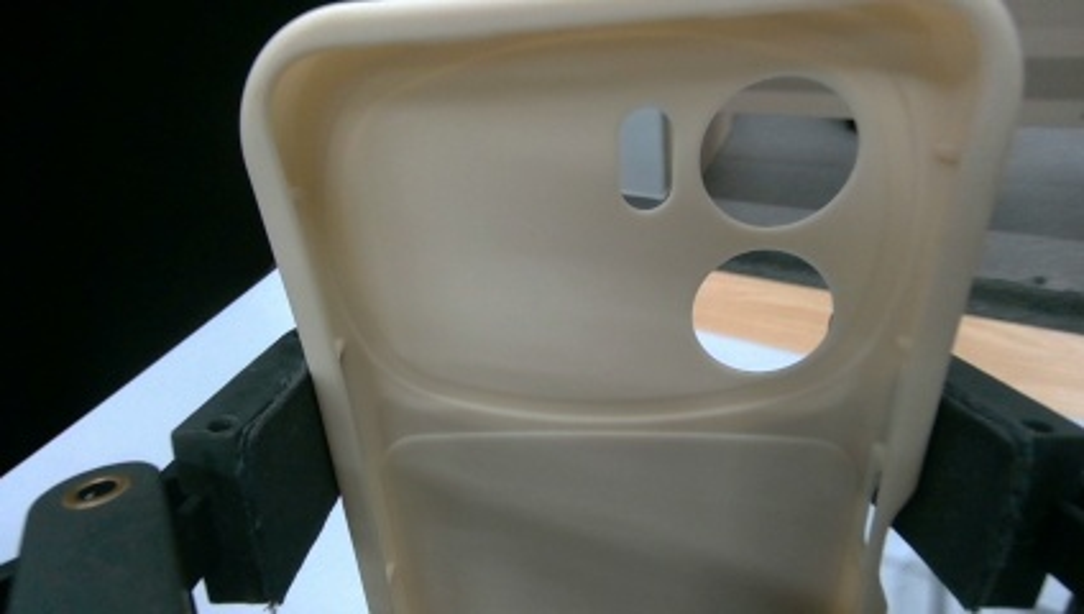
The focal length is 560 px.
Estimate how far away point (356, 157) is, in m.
0.07
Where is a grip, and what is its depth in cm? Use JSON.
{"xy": [614, 336], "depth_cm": 7.4}
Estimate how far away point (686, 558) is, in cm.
8.7
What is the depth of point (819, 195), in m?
1.57
